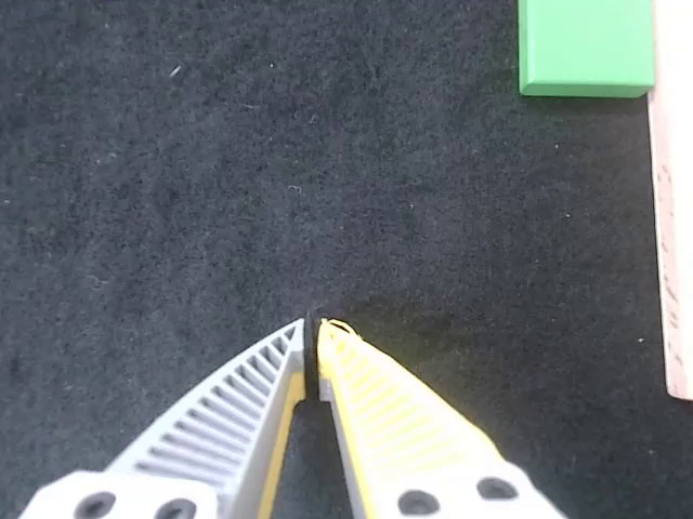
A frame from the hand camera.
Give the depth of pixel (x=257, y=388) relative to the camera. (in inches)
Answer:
4 inches
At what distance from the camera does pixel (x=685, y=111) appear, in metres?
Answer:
0.13 metres
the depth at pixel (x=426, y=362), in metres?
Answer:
0.13 metres
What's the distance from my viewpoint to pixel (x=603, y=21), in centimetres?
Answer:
14 centimetres
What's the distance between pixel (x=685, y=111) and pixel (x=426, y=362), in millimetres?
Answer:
99 millimetres
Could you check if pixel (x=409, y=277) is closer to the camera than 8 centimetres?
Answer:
No
